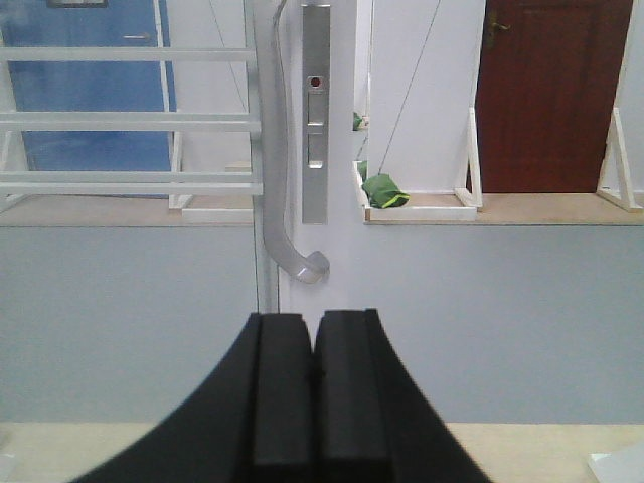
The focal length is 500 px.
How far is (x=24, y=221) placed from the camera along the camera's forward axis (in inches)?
21.86

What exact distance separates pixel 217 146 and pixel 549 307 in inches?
71.26

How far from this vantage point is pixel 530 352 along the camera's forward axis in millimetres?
1667

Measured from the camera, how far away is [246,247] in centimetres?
54.2

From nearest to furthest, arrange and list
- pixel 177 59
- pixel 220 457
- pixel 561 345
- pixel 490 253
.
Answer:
pixel 220 457 → pixel 177 59 → pixel 561 345 → pixel 490 253

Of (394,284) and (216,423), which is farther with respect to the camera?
(394,284)

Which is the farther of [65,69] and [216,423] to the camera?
[65,69]

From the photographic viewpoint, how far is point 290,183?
0.51 m

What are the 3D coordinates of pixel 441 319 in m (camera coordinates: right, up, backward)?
(0.488, -0.373, -1.872)

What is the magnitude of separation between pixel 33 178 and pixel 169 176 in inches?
5.61

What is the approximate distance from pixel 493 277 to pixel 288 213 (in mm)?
1885

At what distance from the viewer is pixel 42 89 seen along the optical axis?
0.49 metres

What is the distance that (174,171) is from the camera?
1.722 feet

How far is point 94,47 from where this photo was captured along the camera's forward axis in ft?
1.56

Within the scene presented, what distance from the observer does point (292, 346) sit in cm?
10.0

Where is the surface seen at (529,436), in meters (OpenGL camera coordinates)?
(0.563, -0.557, -1.295)

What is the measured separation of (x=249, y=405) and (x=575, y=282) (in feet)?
7.75

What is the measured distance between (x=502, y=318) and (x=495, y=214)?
116.2cm

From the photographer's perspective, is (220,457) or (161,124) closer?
(220,457)

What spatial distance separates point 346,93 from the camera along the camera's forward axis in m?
0.48

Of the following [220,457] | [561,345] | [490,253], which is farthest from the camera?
[490,253]

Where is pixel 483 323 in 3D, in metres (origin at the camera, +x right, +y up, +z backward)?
(0.633, -0.380, -1.837)

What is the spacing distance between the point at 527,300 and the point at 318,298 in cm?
169.6
